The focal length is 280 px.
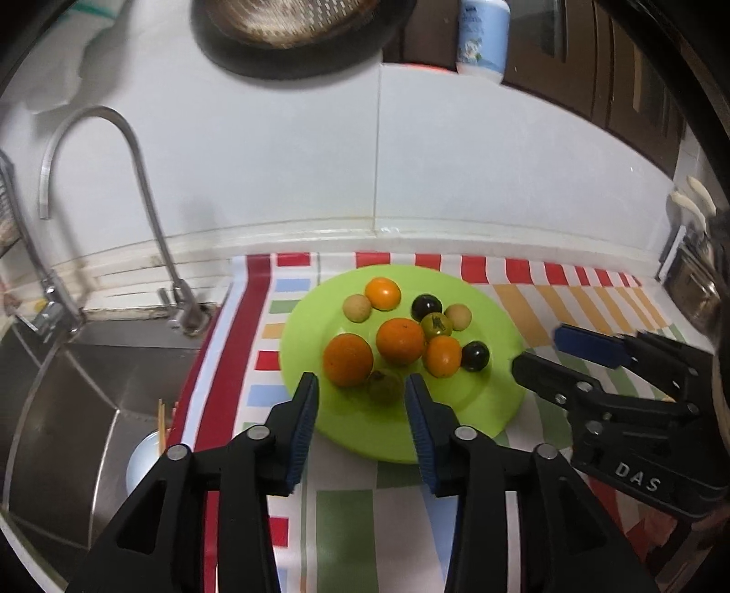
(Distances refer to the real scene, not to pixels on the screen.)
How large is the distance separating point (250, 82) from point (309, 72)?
0.065 meters

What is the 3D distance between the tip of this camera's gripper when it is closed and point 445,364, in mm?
104

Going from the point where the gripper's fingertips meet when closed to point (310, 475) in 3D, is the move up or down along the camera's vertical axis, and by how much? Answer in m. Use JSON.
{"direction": "down", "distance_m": 0.080}

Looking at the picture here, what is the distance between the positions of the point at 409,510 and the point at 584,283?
421mm

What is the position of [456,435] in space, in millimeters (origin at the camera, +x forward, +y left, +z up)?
(76, -29, -38)

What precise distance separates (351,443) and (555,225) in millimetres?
404

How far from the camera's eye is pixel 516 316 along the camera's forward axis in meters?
0.289

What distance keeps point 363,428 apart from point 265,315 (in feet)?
0.537

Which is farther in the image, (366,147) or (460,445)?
(366,147)

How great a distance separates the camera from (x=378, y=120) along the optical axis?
0.805 feet

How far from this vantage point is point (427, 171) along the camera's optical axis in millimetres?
287

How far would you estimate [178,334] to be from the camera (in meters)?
0.281

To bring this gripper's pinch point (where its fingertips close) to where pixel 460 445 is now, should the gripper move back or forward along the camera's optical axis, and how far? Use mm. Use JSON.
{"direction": "back", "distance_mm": 59}

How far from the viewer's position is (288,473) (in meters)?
0.067

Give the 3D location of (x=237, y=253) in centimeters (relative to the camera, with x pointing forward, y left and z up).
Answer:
(32.1, 15.5, 7.0)

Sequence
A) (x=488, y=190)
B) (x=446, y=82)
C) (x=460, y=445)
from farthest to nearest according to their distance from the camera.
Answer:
1. (x=488, y=190)
2. (x=446, y=82)
3. (x=460, y=445)

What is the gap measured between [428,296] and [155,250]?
363mm

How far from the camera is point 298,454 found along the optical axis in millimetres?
78

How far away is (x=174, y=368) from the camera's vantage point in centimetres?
24.7

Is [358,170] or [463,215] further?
[463,215]

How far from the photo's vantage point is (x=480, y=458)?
0.064 metres

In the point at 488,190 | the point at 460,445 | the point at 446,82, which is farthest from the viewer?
the point at 488,190

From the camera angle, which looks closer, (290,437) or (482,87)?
(290,437)

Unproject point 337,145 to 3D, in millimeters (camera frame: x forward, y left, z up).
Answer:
(262, 26, 175)

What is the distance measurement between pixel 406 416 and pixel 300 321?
0.127 m

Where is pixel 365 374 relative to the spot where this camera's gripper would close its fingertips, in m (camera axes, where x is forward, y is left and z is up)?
(0.076, -0.003, -0.014)

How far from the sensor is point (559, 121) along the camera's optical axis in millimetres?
229
